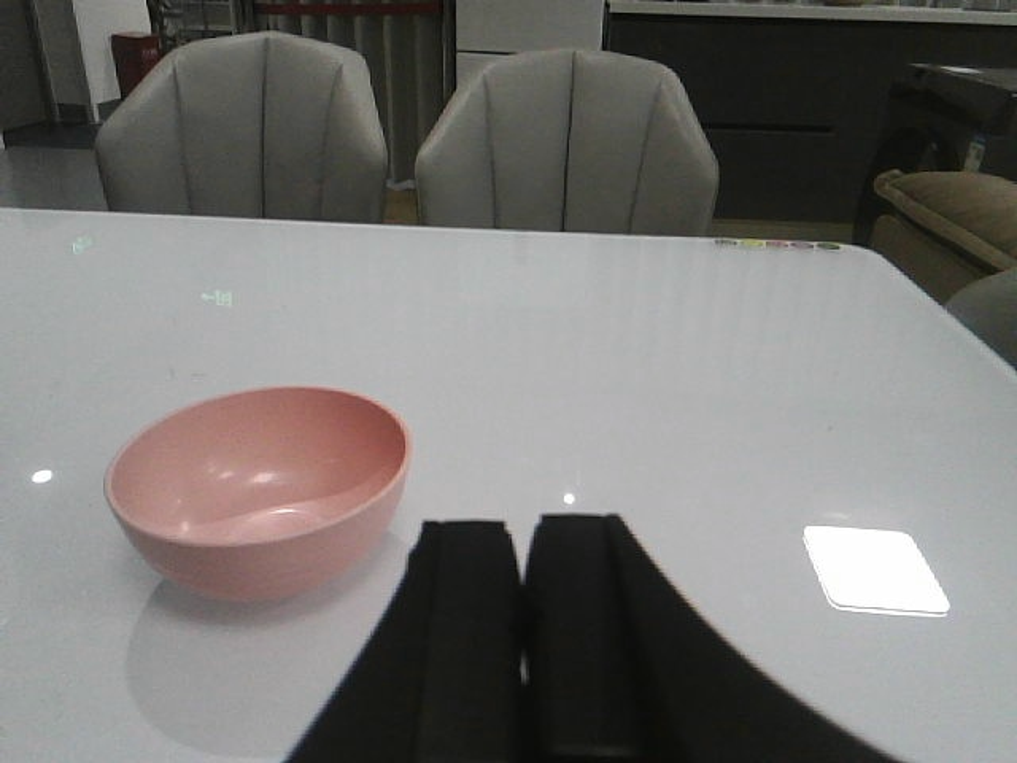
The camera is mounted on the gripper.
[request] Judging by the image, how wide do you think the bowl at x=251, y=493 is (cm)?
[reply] approximately 12.4 cm
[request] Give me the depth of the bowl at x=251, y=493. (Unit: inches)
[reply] approximately 15.9 in
